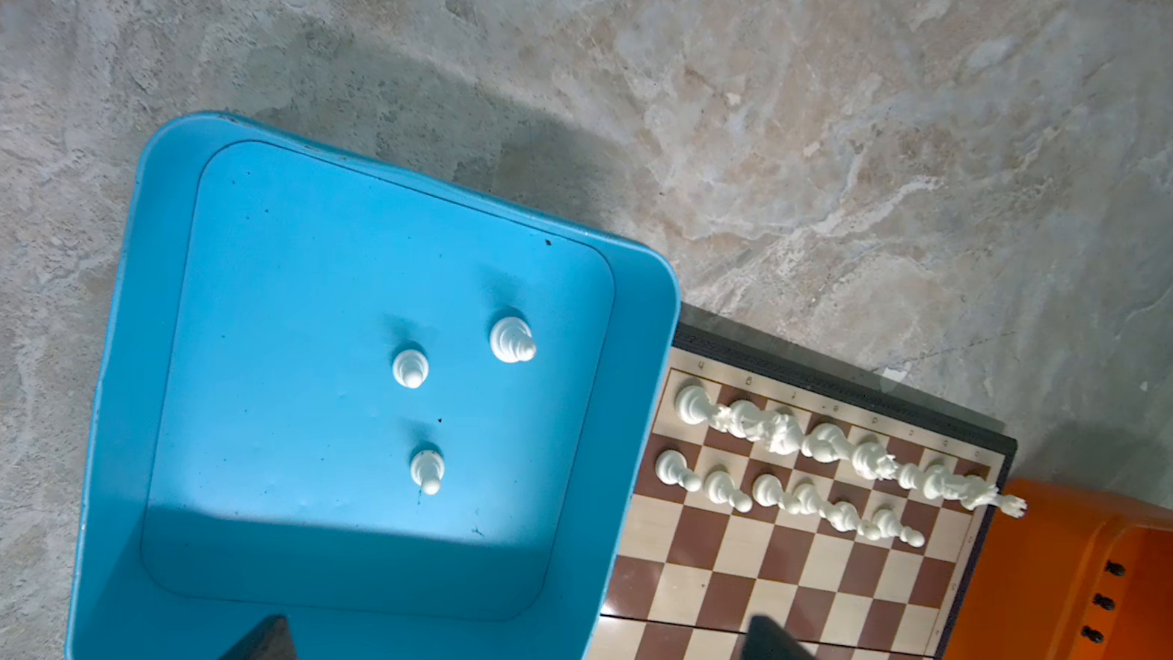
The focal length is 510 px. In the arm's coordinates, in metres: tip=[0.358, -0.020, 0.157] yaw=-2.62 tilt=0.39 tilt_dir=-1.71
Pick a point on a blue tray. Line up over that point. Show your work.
Blue tray: pixel (304, 257)
Spot straight below the gripper: (433, 417)
Gap right in the picture ≈ -0.051 m
Gap up in the picture ≈ 0.067 m
Picture right, in the arm's axes = (cos(yaw), sin(yaw)) = (cos(-2.62), sin(-2.62)) = (-0.867, -0.498)
Picture up, in the arm's axes = (-sin(yaw), cos(yaw)) = (0.498, -0.867)
Move = gap right * picture right + gap up * picture up = -0.051 * (-0.867, -0.498) + 0.067 * (0.498, -0.867) = (0.078, -0.033) m
Target = tip + move = (0.358, -0.020) + (0.078, -0.033) = (0.436, -0.053) m
Length of the move = sqrt(0.078^2 + (-0.033)^2) = 0.085 m
Lined up before the move (within 0.02 m)? 0.085 >= 0.02, so no
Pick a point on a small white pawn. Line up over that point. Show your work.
Small white pawn: pixel (513, 345)
Spot straight below the gripper: (433, 417)
Gap right in the picture ≈ 0.033 m
Gap up in the picture ≈ 0.033 m
Picture right, in the arm's axes = (cos(yaw), sin(yaw)) = (cos(-2.62), sin(-2.62)) = (-0.867, -0.498)
Picture up, in the arm's axes = (-sin(yaw), cos(yaw)) = (0.498, -0.867)
Move = gap right * picture right + gap up * picture up = 0.033 * (-0.867, -0.498) + 0.033 * (0.498, -0.867) = (-0.012, -0.045) m
Target = tip + move = (0.358, -0.020) + (-0.012, -0.045) = (0.346, -0.065) m
Length of the move = sqrt((-0.012)^2 + (-0.045)^2) = 0.047 m
Lined up before the move (within 0.02 m)? 0.047 >= 0.02, so no
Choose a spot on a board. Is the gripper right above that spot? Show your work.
Board: pixel (713, 566)
Spot straight below the gripper: (433, 417)
Gap right in the picture ≈ 0.146 m
Gap up in the picture ≈ -0.086 m
Picture right, in the arm's axes = (cos(yaw), sin(yaw)) = (cos(-2.62), sin(-2.62)) = (-0.867, -0.498)
Picture up, in the arm's axes = (-sin(yaw), cos(yaw)) = (0.498, -0.867)
Move = gap right * picture right + gap up * picture up = 0.146 * (-0.867, -0.498) + (-0.086) * (0.498, -0.867) = (-0.169, 0.002) m
Target = tip + move = (0.358, -0.020) + (-0.169, 0.002) = (0.189, -0.018) m
Length of the move = sqrt((-0.169)^2 + 0.002^2) = 0.169 m
Lined up (within 0.02 m)? 0.169 >= 0.02, so no
